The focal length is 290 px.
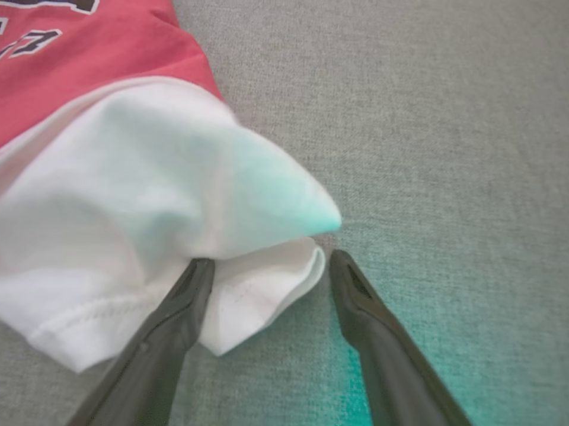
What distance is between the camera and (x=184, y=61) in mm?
124

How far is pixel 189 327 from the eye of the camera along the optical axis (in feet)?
0.26

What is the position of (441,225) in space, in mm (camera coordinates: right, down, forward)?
(58, 5, 111)

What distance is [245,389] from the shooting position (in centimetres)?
8.4

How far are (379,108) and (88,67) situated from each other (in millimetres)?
127

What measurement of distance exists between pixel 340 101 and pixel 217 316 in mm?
107

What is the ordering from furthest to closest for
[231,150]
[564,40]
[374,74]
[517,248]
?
[564,40] → [374,74] → [517,248] → [231,150]

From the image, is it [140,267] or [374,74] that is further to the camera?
[374,74]

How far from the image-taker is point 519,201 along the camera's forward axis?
118mm

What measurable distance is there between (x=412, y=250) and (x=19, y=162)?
13.1cm

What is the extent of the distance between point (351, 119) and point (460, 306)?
85mm

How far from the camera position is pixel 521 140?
0.13m

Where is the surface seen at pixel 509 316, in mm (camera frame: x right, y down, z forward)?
(75, 35, 98)

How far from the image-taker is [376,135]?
12.9 centimetres

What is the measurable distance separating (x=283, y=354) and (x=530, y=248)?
98 mm

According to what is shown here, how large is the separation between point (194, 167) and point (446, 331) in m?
0.09

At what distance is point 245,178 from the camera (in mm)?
80

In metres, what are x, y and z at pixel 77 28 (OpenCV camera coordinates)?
(-0.094, -0.084, 0.130)

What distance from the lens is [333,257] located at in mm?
100

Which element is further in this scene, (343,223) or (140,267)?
(343,223)

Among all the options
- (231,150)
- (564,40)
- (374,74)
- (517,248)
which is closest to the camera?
(231,150)

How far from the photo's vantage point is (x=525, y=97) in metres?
0.15

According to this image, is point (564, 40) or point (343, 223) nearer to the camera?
point (343, 223)
